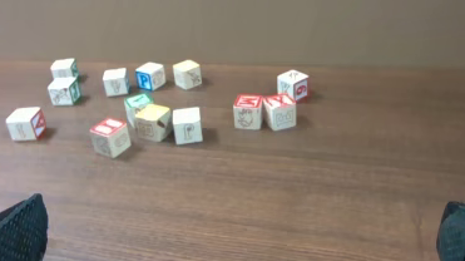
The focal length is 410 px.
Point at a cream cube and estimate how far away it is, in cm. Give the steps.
Position in the image: (25, 122)
Endpoints: (24, 109), (28, 140)
Span in pixels = sqrt((28 - 24)^2 + (140 - 109)^2) = 31 px
True span: about 3.8 cm
Depth = focal length * true span / span in pixels = 410 * 3.8 / 31 = 50.3 cm
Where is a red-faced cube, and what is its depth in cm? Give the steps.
Position in the image: (109, 131)
Endpoints: (105, 120), (115, 156)
Span in pixels = sqrt((115 - 105)^2 + (156 - 120)^2) = 37 px
True span: about 4.1 cm
Depth = focal length * true span / span in pixels = 410 * 4.1 / 37 = 45.4 cm
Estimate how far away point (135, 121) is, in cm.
46.9
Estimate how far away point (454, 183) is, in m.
0.369
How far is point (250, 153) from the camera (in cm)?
43.2
